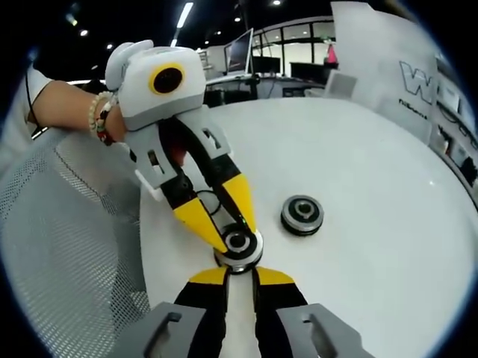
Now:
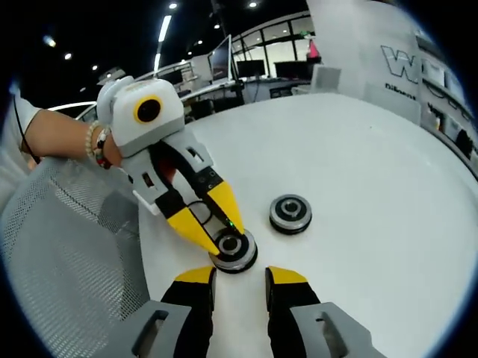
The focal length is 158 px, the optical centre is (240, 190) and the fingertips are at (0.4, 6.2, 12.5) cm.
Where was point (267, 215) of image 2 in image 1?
[279, 213]
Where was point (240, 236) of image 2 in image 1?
[250, 234]
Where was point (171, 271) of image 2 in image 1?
[170, 263]
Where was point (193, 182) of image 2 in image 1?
[206, 169]
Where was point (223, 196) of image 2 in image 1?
[239, 190]
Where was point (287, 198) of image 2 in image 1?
[301, 198]
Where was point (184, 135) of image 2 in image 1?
[201, 114]
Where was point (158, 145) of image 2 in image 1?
[170, 121]
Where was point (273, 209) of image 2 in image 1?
[286, 208]
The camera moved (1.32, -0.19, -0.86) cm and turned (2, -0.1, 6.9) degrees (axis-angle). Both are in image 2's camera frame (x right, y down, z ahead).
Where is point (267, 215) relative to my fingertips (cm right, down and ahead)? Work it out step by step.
Match in image 1: (279, 213)
Lens distortion: small
Without the rotation = (279, 213) rotated by (-2, 0.1, -6.9) degrees = (282, 214)
Disparity in x = 282 - 267 = 15 px
Pixels from centre = 282 - 240 = 42 px
Depth = (focal length * move right - pixels from centre * move ahead) / disparity = (158 * 1.32 - 42 * (-0.86)) / 15 = (208.56 - (-36.12)) / 15 = 244.68 / 15 = 16.3 cm
Right of the camera = (x - centre x) * depth / focal length = (267 - 240) * 16.3 / 158 = 2.8 cm
Down from the camera = (y - centre y) * depth / focal length = (215 - 190) * 16.3 / 158 = 2.6 cm
From the fingertips = (right, down, depth) - fingertips = (2.8, 2.6, 16.3) - (0.4, 6.2, 12.5) = (2.4, -3.6, 3.8) cm
Would closing now pinch that exact spot? no
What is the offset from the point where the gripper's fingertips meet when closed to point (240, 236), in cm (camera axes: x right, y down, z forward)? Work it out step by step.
Match in image 1: (250, 234)
Lens distortion: small
Without the rotation = (250, 234) rotated by (-2, 0.1, -6.9) degrees = (256, 238)
Disparity in x = 256 - 240 = 16 px
Pixels from centre = 256 - 240 = 16 px
Depth = (focal length * move right - pixels from centre * move ahead) / disparity = (158 * 1.32 - 16 * (-0.86)) / 16 = (208.56 - (-13.76)) / 16 = 222.32 / 16 = 13.9 cm
Right of the camera ≈ -0.1 cm
Down from the camera ≈ 4.2 cm
From the fingertips = (right, down, depth) - fingertips = (-0.1, 4.2, 13.9) - (0.4, 6.2, 12.5) = (-0.5, -2.0, 1.4) cm
Would closing now pinch that exact spot? no
